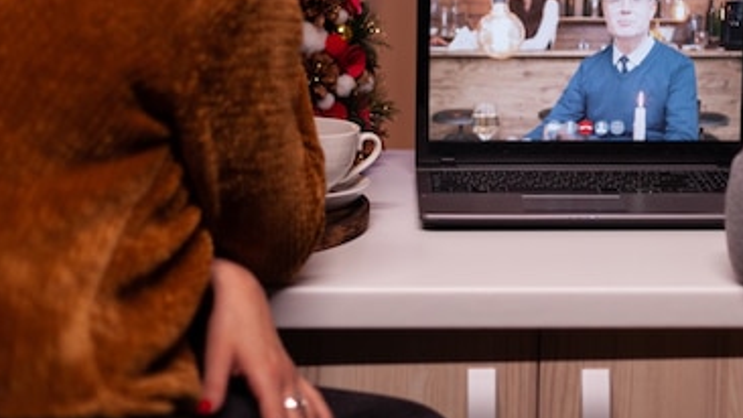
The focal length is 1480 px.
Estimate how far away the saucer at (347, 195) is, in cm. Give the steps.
Opposite edges: (325, 205), (369, 181)
Physical size ≈ 4.9 cm
Size in pixels = √((369 − 325)² + (205 − 181)²) = 50 px
Depth = focal length × physical size ÷ size in pixels = 1480 × 4.9 ÷ 50 = 145.0 cm
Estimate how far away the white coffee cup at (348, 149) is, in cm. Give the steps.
Opposite edges: (333, 117), (333, 190)
Physical size ≈ 7.2 cm
Size in pixels = 190 − 117 = 73 px
Depth = focal length × physical size ÷ size in pixels = 1480 × 7.2 ÷ 73 = 146.0 cm
